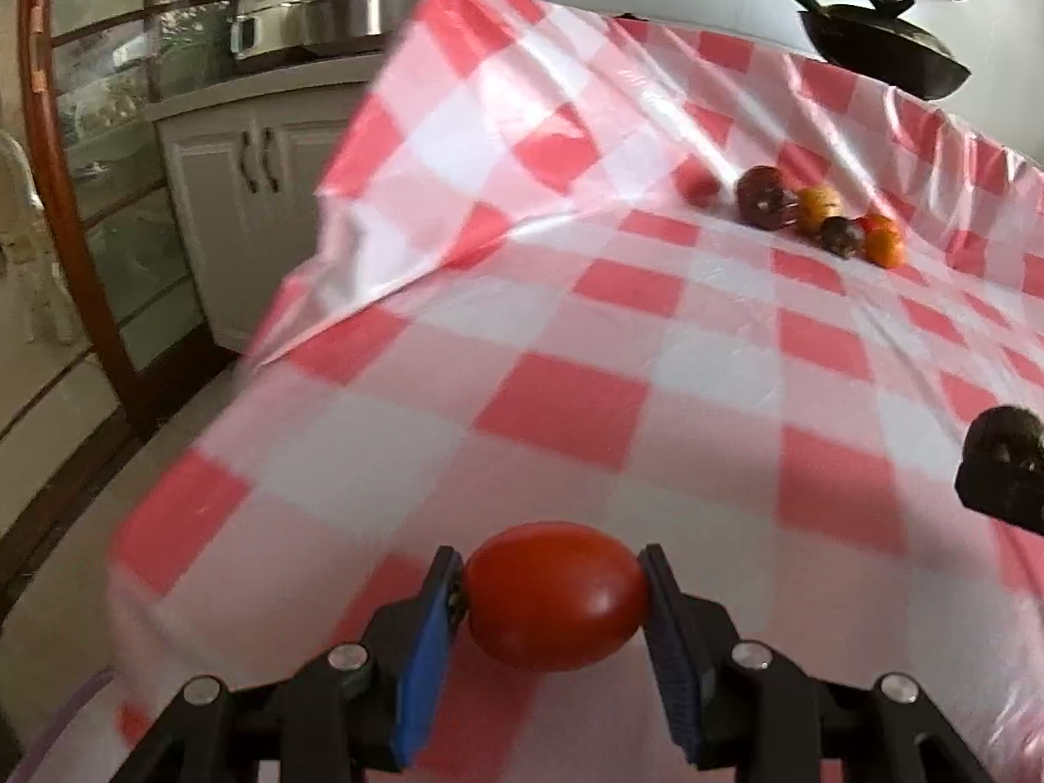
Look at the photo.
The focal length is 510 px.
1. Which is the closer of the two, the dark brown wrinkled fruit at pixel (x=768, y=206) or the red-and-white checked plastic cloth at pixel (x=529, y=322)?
Looks like the red-and-white checked plastic cloth.
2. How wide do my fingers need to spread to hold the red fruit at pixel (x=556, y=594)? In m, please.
0.039 meters or so.
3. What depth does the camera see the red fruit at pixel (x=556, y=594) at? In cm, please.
About 9.8 centimeters.
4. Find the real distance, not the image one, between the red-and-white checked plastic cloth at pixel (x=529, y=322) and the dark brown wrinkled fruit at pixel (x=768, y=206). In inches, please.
Approximately 10.1 inches.
